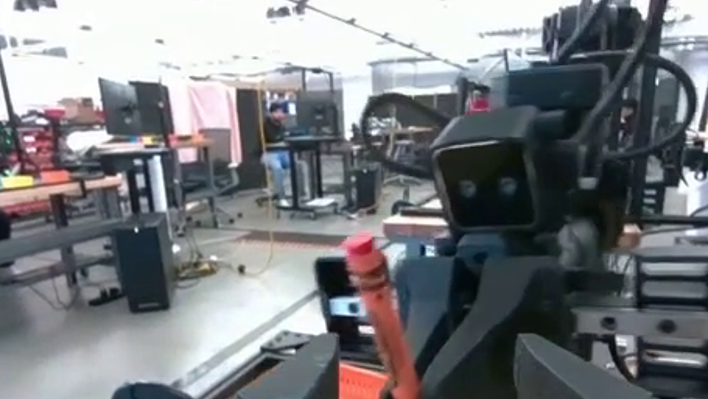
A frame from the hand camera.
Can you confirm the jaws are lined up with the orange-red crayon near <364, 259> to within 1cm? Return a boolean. false
